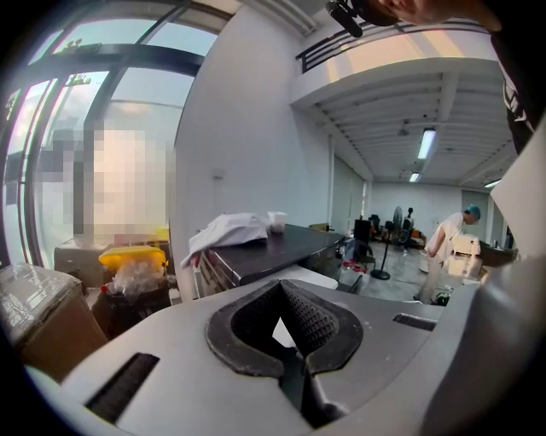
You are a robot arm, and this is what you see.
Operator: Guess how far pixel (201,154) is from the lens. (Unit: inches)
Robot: Approx. 35.1 in.
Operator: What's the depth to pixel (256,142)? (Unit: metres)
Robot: Approx. 1.200 m.
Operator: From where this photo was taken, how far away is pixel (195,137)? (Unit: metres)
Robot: Approx. 0.833 m.
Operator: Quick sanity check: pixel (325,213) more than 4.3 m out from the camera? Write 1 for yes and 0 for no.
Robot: 0
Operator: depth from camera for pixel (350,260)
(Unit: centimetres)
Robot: Approx. 199.0 cm.
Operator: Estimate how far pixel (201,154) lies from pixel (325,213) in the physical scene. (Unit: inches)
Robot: Approx. 82.0 in.
